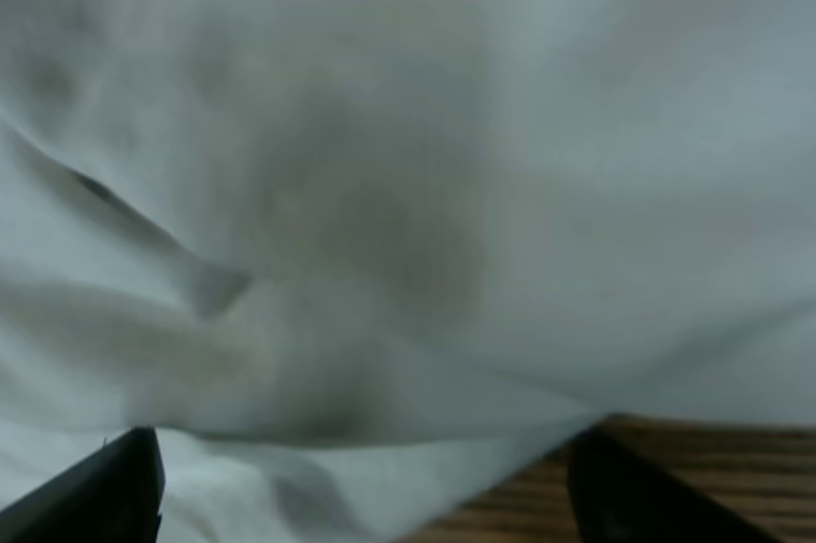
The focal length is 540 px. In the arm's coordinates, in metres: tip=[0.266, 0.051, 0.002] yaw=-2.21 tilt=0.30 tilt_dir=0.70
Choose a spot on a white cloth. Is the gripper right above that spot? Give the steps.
White cloth: at (508, 207)
Going straight down, the gripper lands at: (399, 401)
Gap right in the image ≈ 0.018 m
Gap up in the image ≈ 0.042 m
Image right, in the arm's axes = (cos(yaw), sin(yaw)) = (cos(-2.21), sin(-2.21)) = (-0.597, -0.803)
Image up, in the arm's axes = (-sin(yaw), cos(yaw)) = (0.803, -0.597)
Move = gap right · image right + gap up · image up = 0.018 · (-0.597, -0.803) + 0.042 · (0.803, -0.597) = (0.023, -0.040) m
Goal = tip + move = (0.266, 0.051) + (0.023, -0.040) = (0.289, 0.011) m
Length of the move = √(0.023² + (-0.040)²) = 0.046 m
Lined up (within 0.02 m)? 0.046 ≥ 0.02, so no
